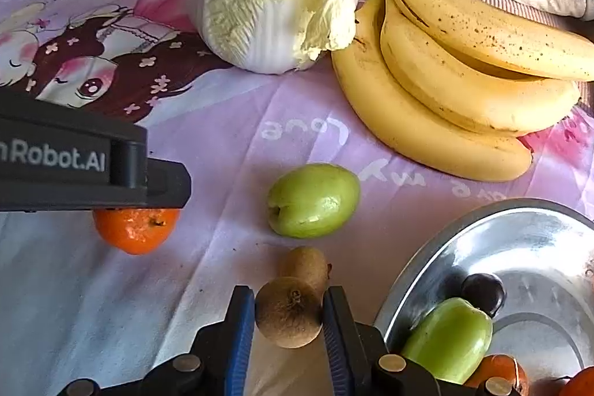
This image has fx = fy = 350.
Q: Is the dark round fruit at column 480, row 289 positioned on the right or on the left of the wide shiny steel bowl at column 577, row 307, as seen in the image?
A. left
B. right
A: A. left
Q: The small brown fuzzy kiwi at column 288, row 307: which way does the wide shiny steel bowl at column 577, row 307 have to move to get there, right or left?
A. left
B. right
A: A. left
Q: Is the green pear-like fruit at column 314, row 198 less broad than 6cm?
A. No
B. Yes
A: B. Yes
